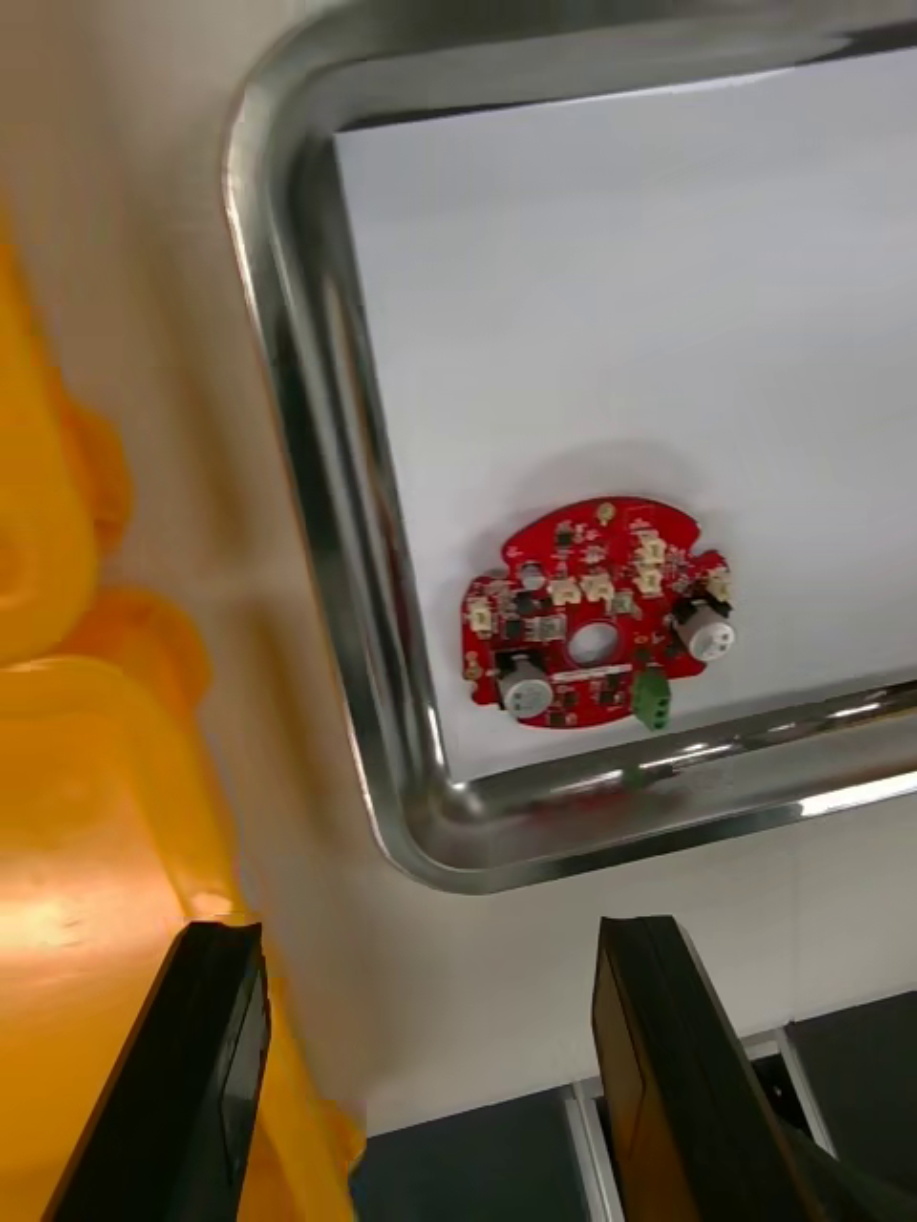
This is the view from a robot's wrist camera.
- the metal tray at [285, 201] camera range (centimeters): 18.3
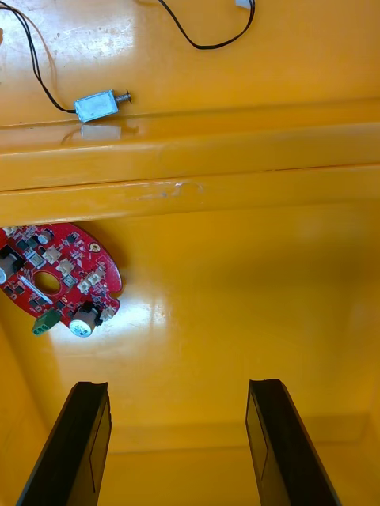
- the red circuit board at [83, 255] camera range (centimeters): 19.3
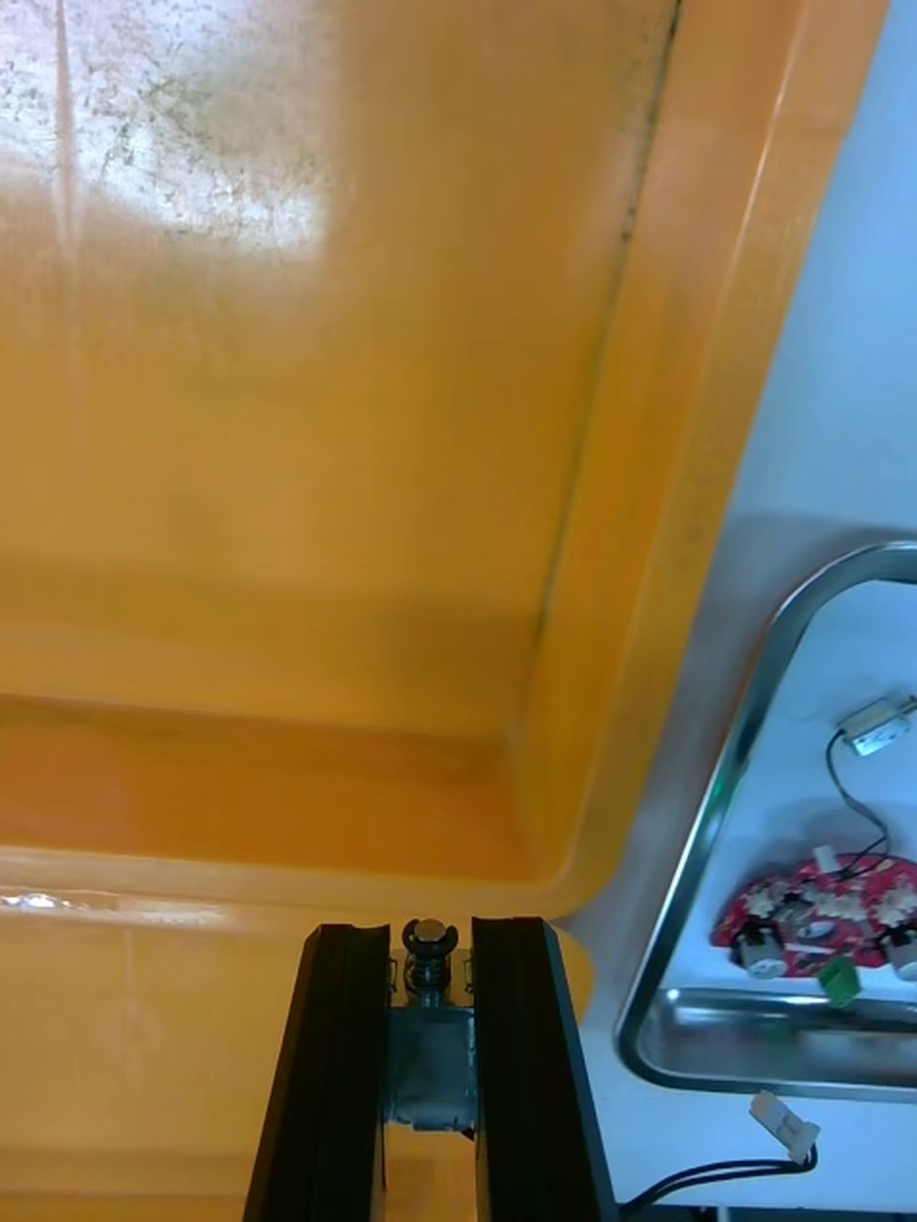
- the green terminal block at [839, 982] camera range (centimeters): 32.2
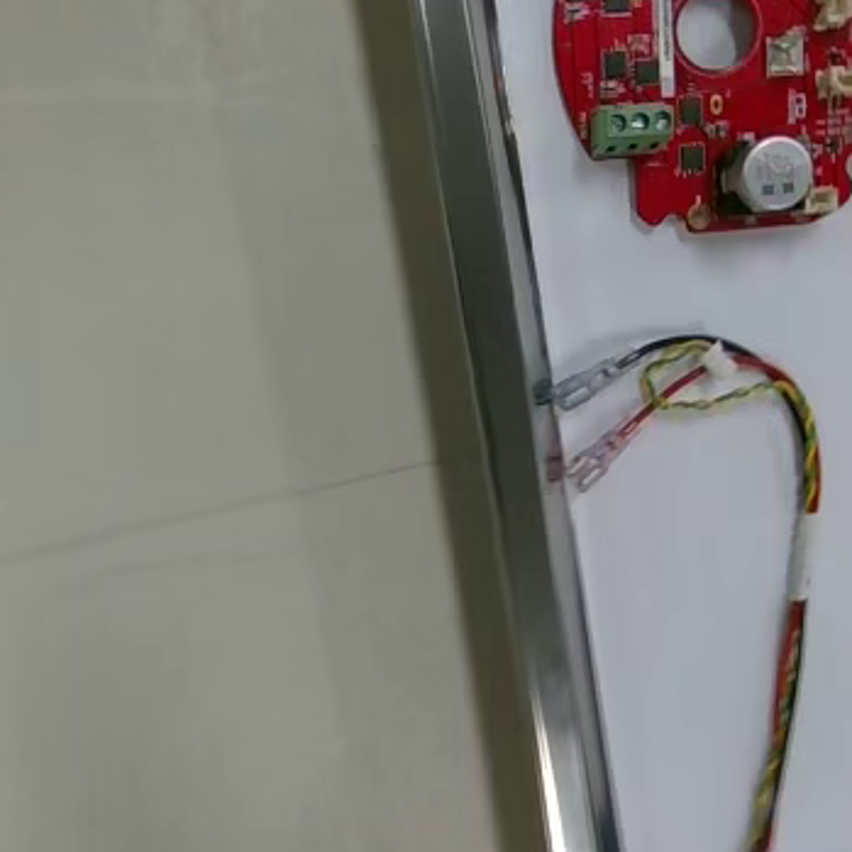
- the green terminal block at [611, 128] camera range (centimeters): 22.6
